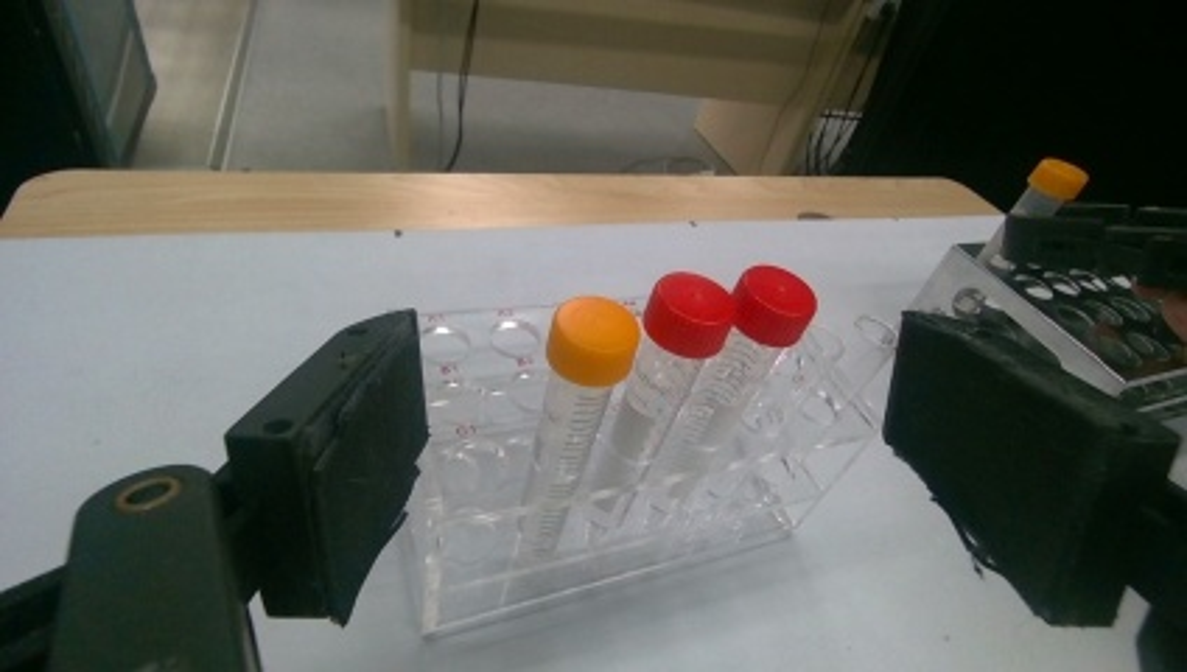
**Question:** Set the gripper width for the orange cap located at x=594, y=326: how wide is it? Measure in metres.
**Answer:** 0.020 m

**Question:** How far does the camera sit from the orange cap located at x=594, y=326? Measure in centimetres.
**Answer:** 13.9 cm

